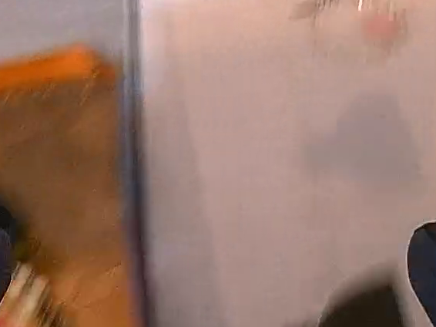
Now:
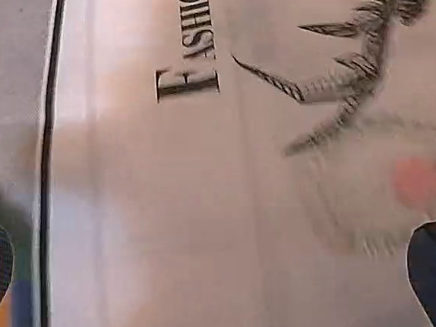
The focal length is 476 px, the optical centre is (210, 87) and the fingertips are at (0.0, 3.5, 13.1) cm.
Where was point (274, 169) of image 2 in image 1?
[285, 26]
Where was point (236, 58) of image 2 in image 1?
out of view
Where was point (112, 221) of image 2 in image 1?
[184, 59]
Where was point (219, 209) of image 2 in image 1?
[252, 47]
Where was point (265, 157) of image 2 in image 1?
[279, 20]
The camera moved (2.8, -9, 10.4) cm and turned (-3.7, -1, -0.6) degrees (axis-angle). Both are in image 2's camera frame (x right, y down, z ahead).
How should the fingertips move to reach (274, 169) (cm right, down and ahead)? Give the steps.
Match in image 1: (285, 26)
Lens distortion: small
Without the rotation = (285, 26) rotated by (3.7, 1, 0.6) degrees = (295, -5)
Shift in y = -5 - 169 = -174 px
Pixels from centre = -5 - 87 = -92 px
Depth = (focal length * move down - pixels from centre * move ahead) / shift = (476 * (-9) - (-92) * 10.4) / (-174) = (-4284 - (-956.8)) / (-174) = -3327.2 / (-174) = 19.1 cm
Right of the camera = (x - centre x) * depth / focal length = (274 - 210) * 19.1 / 476 = 2.6 cm
Down from the camera = (y - centre y) * depth / focal length = (169 - 87) * 19.1 / 476 = 3.3 cm
Offset = (right, down, depth) - fingertips = (2.6, 3.3, 19.1) - (0.0, 3.5, 13.1) = (2.6, -0.2, 6.0) cm
Between the fingers? no
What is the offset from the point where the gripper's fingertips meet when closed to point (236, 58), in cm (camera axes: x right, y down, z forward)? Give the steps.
Match in image 1: out of view, so can't triangulate
Depth ~ 21.4 cm
Right of the camera = (x - centre x) * depth / focal length = (236 - 210) * 21.4 / 476 = 1.2 cm
Down from the camera = (y - centre y) * depth / focal length = (58 - 87) * 21.4 / 476 = -1.3 cm
Offset = (right, down, depth) - fingertips = (1.2, -1.3, 21.4) - (0.0, 3.5, 13.1) = (1.2, -4.8, 8.3) cm
Between the fingers? no
